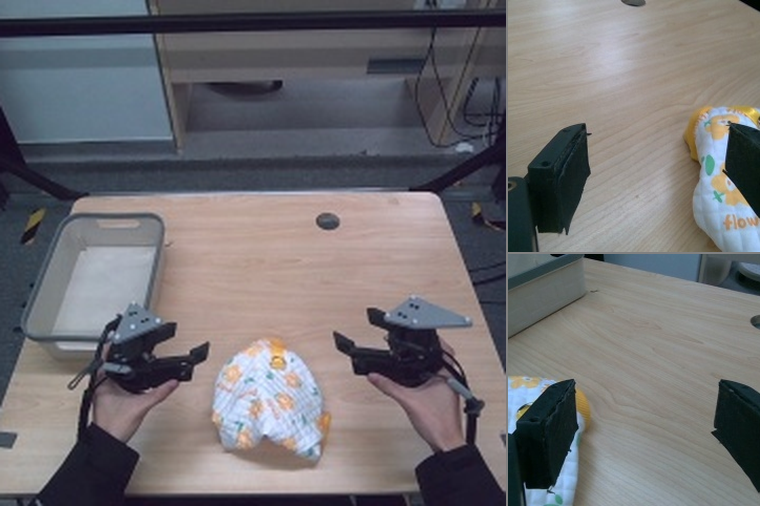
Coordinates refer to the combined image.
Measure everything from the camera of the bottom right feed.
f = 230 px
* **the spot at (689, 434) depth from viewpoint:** 23 centimeters
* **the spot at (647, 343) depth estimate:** 34 centimeters
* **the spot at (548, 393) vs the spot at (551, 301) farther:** the spot at (551, 301)
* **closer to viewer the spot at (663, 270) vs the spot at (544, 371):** the spot at (544, 371)
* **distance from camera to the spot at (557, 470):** 8 centimeters
